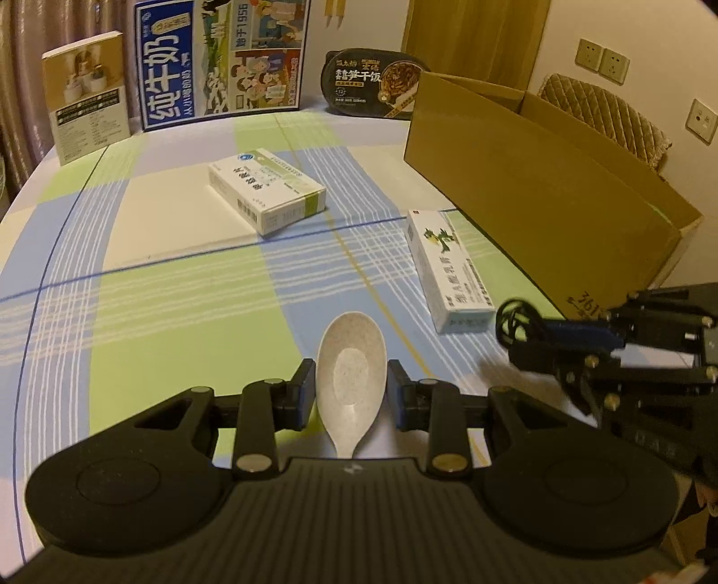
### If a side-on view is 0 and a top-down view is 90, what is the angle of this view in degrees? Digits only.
46

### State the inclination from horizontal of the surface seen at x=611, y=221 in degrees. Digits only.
87

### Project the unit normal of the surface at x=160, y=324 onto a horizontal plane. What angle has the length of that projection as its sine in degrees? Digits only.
0

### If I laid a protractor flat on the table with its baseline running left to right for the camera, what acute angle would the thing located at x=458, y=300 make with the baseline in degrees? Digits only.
81

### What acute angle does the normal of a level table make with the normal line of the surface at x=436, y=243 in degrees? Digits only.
3

